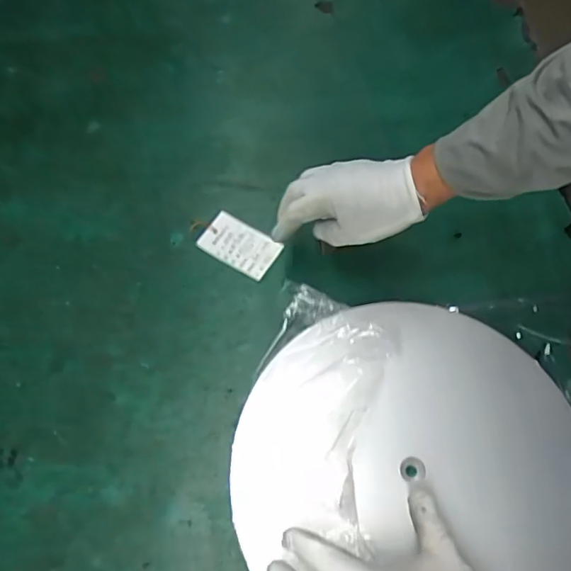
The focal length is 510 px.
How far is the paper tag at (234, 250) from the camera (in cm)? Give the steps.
Edge pixels: (207, 227), (272, 264)
Actual span ≈ 8.6 cm
Apparent span = √((272 − 207)² + (264 − 227)²) = 75 px
Distance from the camera = focal length × actual span / apparent span = 510 × 8.6 / 75 = 58.5 cm
